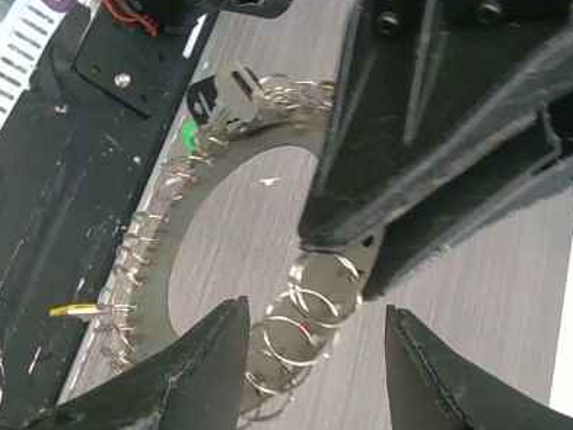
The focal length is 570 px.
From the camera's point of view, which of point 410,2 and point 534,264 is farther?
point 534,264

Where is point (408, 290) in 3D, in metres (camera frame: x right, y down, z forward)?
(0.142, 0.088, 0.648)

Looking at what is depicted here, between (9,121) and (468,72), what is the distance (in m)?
0.343

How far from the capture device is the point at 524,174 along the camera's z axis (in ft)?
0.547

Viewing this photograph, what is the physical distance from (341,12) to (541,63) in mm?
521

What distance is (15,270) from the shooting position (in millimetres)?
393

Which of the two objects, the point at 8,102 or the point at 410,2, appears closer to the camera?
the point at 410,2

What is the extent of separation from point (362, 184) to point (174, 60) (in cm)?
36.9

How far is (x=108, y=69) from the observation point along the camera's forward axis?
0.446m

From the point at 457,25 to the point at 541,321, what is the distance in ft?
2.584

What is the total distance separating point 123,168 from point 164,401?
15.28 inches

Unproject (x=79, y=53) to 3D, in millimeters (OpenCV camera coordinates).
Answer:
(-151, -118, 434)

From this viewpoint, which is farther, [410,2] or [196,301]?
[196,301]

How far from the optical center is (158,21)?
0.464 m

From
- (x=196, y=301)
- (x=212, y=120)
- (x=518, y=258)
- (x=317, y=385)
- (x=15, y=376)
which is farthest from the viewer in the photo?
(x=518, y=258)

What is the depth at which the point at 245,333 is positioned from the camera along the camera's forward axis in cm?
14.5

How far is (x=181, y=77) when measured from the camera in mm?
489

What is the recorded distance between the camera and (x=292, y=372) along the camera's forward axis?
162mm

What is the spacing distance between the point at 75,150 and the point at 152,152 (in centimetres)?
6.2

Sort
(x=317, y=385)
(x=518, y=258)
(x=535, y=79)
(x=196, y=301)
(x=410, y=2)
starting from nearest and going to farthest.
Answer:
(x=535, y=79) → (x=410, y=2) → (x=196, y=301) → (x=317, y=385) → (x=518, y=258)

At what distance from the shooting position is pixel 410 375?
10.1 cm

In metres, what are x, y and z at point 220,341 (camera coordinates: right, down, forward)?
(-0.013, 0.025, 0.112)

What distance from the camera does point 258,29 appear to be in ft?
1.806
